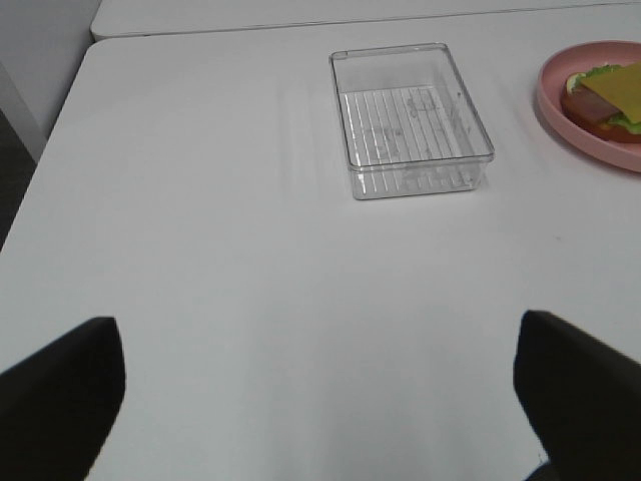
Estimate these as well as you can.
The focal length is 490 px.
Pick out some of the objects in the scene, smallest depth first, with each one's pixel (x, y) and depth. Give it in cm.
clear plastic tray: [411, 124], 55.2 cm
pink plate: [553, 75], 57.6 cm

